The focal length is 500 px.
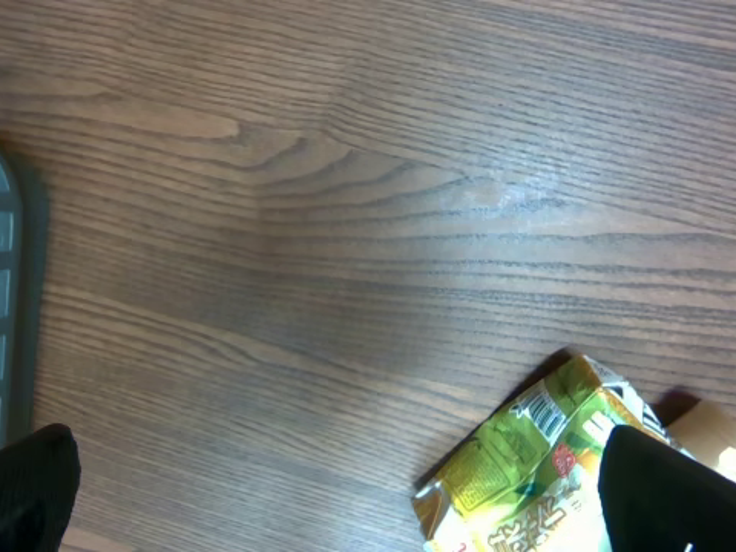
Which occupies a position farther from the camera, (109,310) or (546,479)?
(109,310)

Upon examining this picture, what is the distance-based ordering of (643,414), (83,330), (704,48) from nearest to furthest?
(643,414) < (704,48) < (83,330)

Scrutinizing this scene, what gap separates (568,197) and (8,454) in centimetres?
27.9

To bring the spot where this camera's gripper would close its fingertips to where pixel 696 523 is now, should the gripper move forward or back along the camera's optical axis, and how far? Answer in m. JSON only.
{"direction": "back", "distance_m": 0.026}

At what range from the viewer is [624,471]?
85 millimetres

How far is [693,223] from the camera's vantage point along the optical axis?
0.285 m

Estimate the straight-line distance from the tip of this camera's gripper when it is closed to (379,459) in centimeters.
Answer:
22.6

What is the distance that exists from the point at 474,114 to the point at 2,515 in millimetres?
271

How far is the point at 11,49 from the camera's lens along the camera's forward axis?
0.285m

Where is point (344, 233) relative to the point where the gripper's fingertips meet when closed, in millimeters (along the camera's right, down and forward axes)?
(-6, -59, 196)

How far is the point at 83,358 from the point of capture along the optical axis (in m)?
0.305

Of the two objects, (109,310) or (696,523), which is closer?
(696,523)

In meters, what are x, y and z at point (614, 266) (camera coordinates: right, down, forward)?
(0.137, -0.006, 0.289)

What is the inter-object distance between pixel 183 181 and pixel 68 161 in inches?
2.94

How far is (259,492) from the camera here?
0.311 meters

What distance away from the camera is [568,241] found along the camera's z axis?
28.8 centimetres

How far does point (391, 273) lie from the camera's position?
29.3 centimetres

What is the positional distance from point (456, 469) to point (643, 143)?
20.9cm

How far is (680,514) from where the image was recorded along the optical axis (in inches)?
2.84

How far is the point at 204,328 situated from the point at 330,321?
78 millimetres

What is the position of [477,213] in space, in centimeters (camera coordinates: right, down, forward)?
(6.1, -3.5, 28.8)

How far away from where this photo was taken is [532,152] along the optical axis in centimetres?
28.3

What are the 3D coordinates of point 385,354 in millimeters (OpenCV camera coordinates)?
(10, 47, 299)

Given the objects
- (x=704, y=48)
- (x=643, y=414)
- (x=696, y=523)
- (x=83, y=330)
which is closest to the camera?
(x=696, y=523)

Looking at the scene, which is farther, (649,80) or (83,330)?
(83,330)

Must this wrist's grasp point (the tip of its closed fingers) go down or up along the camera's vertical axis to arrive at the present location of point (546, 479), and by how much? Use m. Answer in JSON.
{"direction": "down", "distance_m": 0.068}

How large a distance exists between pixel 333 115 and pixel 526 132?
108mm
